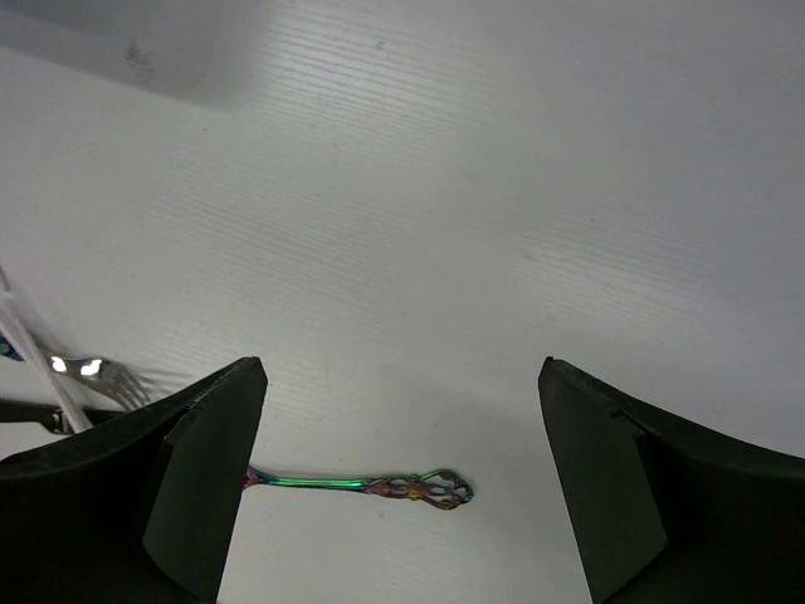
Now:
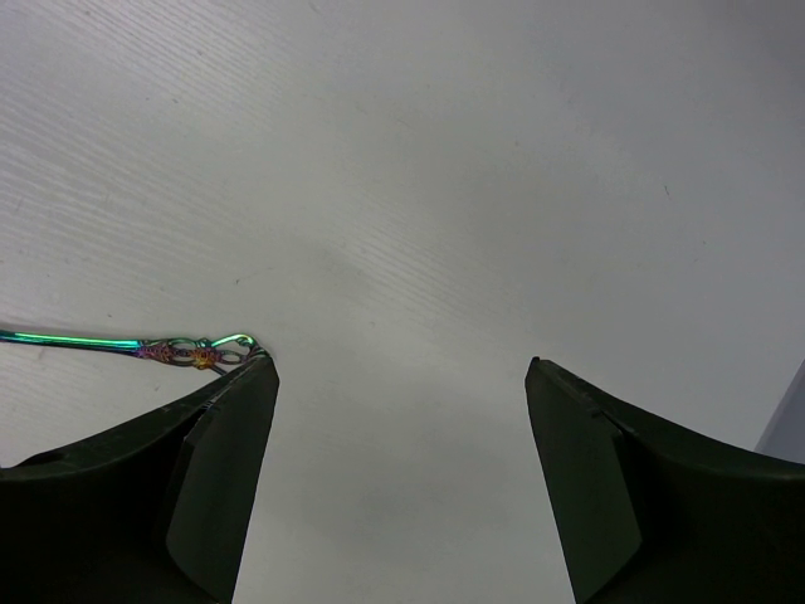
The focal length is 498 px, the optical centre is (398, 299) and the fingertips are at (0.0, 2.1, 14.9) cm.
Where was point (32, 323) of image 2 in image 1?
[289, 470]
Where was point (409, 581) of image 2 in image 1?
out of view
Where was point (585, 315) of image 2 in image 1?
out of view
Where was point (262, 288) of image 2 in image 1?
[457, 430]
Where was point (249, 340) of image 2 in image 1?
[451, 474]
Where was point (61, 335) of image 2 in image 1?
[308, 478]
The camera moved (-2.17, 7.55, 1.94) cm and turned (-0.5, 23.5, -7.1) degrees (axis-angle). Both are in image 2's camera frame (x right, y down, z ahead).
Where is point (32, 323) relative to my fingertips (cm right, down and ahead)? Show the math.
Match in image 1: (289, 470)
Lens distortion: small
With the camera's turn undone = (289, 470) rotated by (0.5, -23.5, 7.1) degrees = (12, 469)
Disparity in y = 469 − 323 = 146 px
Pixels from centre = 469 − 299 = 170 px
Depth = (focal length × move down − pixels from centre × move ahead) / disparity = (498 × 7.55 − 170 × 1.94) / 146 = (3759.9 − 329.8) / 146 = 3430.1 / 146 = 23.5 cm
Right of the camera ≈ -17.5 cm
Down from the camera ≈ 1.1 cm
Offset = (right, down, depth) − fingertips = (-17.5, 1.1, 23.5) − (0.0, 2.1, 14.9) = (-17.5, -1.0, 8.6) cm
If I closed now, would that point be between the fingertips? no
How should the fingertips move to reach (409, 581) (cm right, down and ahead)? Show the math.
Match in image 1: out of view, so can't triangulate
Depth ≈ 31.1 cm
Right of the camera ≈ 0.7 cm
Down from the camera ≈ 17.8 cm
Offset = (right, down, depth) − fingertips = (0.7, 17.8, 31.1) − (0.0, 2.1, 14.9) = (0.7, 15.7, 16.2) cm
If I closed now, would that point be between the fingertips? no
